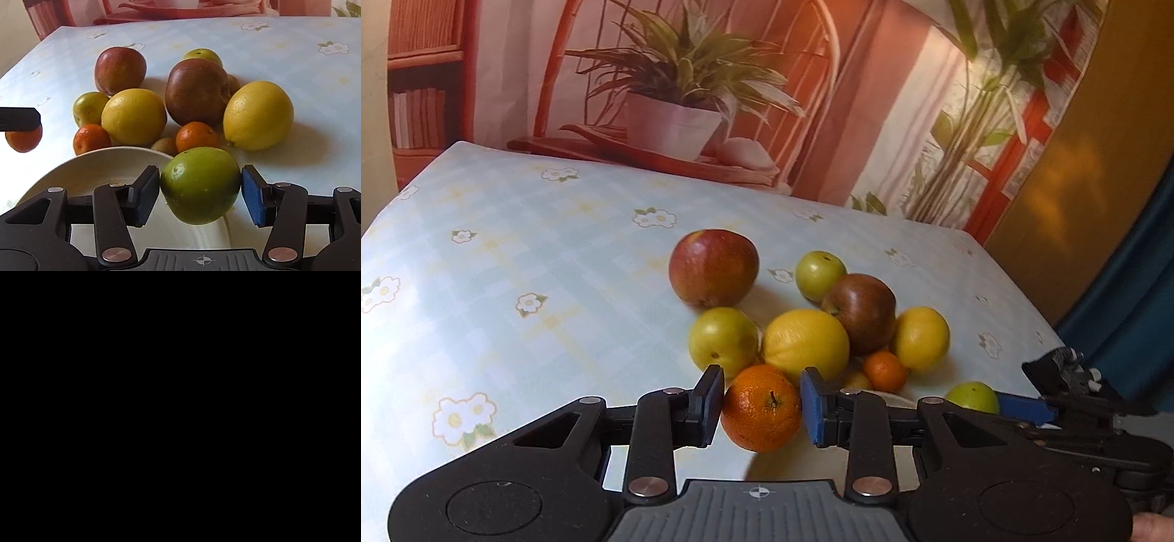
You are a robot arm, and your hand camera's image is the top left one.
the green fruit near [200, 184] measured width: 39 millimetres
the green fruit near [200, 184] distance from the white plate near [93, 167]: 150 millimetres
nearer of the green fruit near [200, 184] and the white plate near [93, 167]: the green fruit
